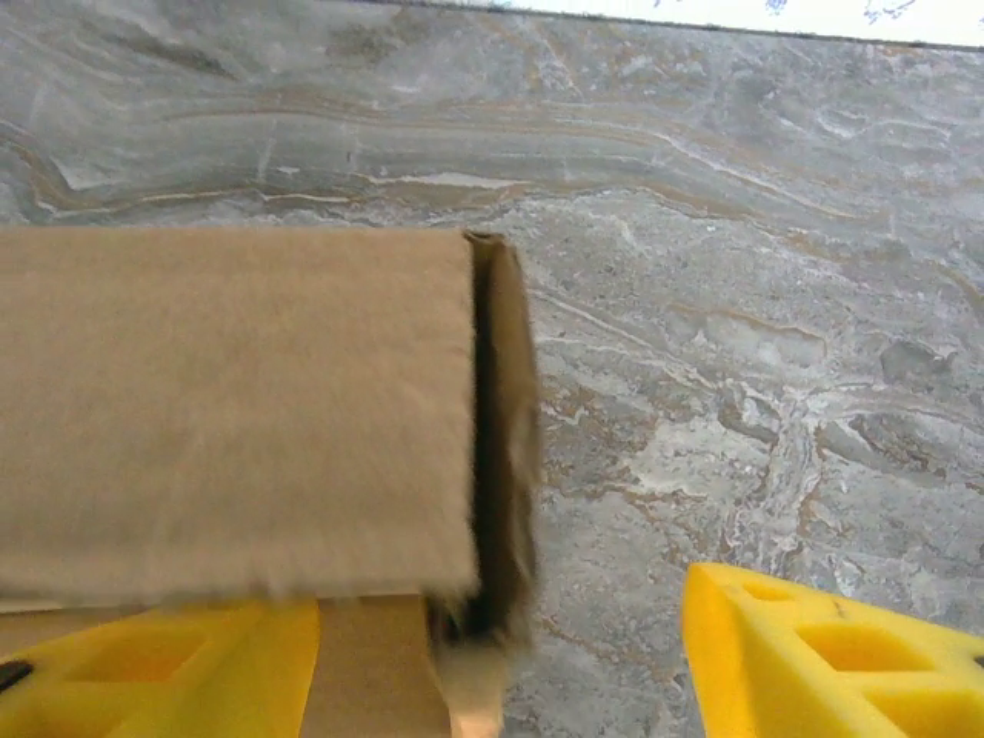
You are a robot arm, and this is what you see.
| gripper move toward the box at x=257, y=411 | left: 0.02 meters, up: 0.04 meters, back: 0.02 meters |
